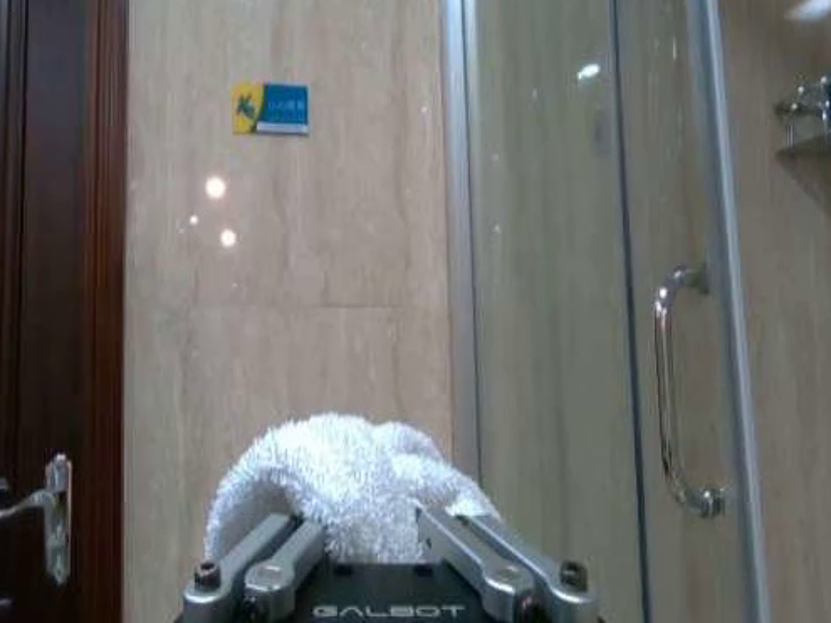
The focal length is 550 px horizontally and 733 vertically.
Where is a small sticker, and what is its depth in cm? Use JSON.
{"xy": [264, 108], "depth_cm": 87.9}
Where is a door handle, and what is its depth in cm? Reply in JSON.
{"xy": [52, 497], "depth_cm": 85.2}
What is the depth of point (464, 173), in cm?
88.5
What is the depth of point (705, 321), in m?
0.469
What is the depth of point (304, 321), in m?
0.858
